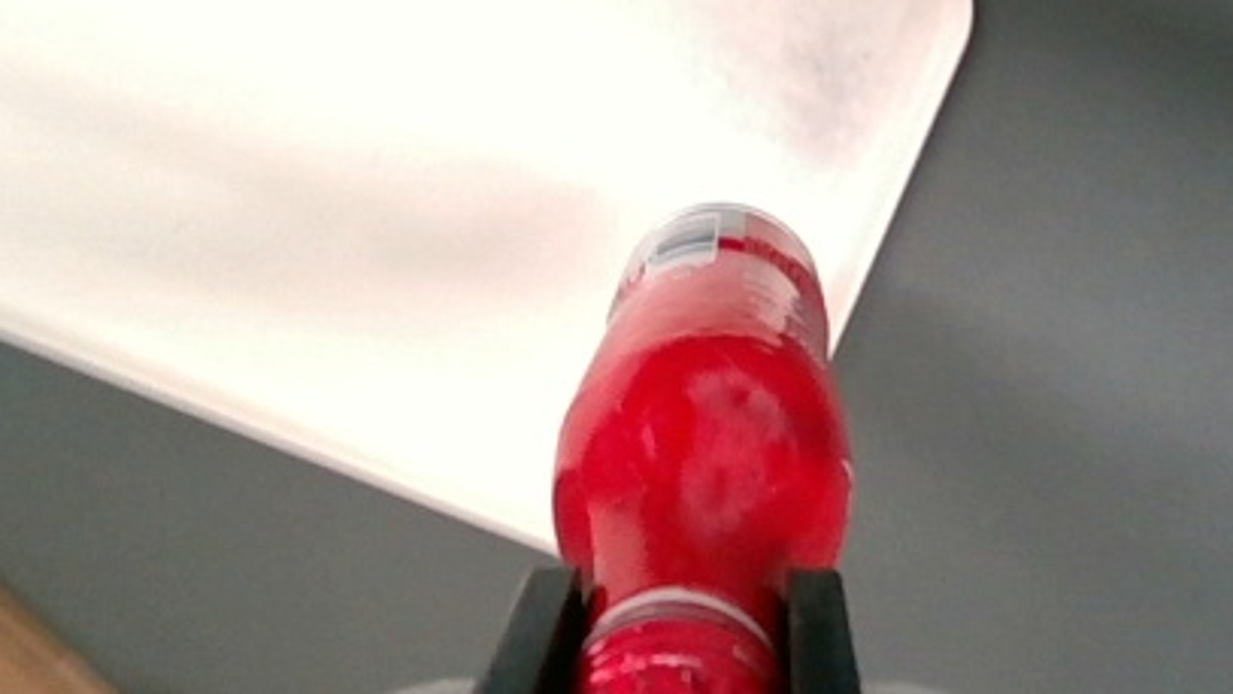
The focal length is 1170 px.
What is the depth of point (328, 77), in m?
0.425
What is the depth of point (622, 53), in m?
0.425
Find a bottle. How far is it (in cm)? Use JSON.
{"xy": [704, 443], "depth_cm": 16.4}
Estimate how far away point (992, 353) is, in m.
0.446
